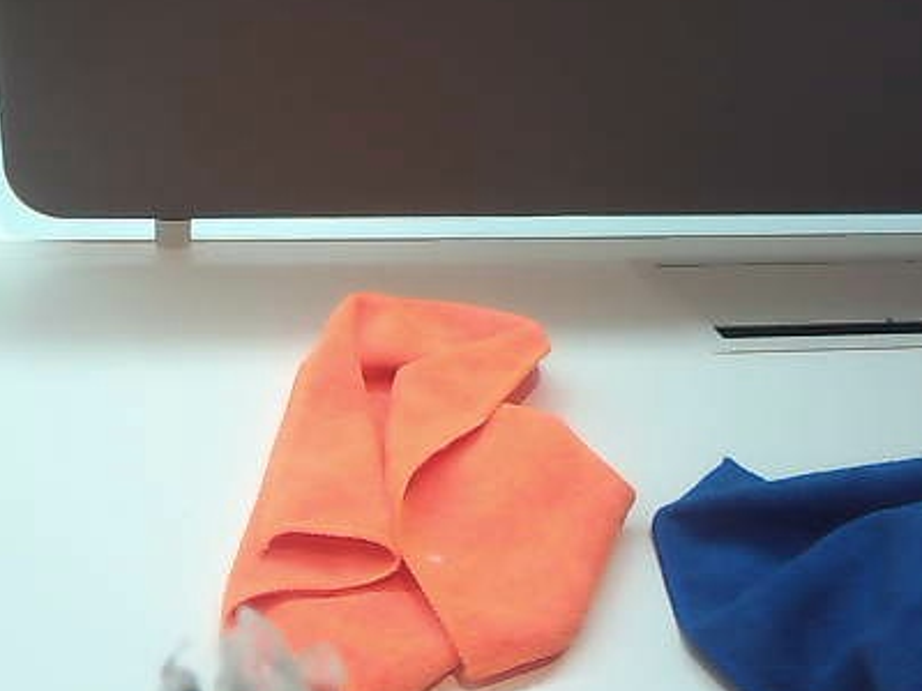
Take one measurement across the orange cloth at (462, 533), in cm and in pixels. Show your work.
Physical size ≈ 14.5 cm
Endpoints: (269, 468), (599, 579)
Size in pixels = √((599 − 269)² + (579 − 468)²) = 348 px
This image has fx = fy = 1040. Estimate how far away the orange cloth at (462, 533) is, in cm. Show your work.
Distance from the camera = focal length × physical size / size in pixels = 1040 × 14.5 / 348 = 43.3 cm
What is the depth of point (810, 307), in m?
0.662
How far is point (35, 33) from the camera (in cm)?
58.4
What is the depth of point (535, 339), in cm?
53.9
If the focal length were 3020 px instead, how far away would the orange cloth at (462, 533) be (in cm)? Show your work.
Distance from the camera = focal length × physical size / size in pixels = 3020 × 14.5 / 348 = 125.8 cm
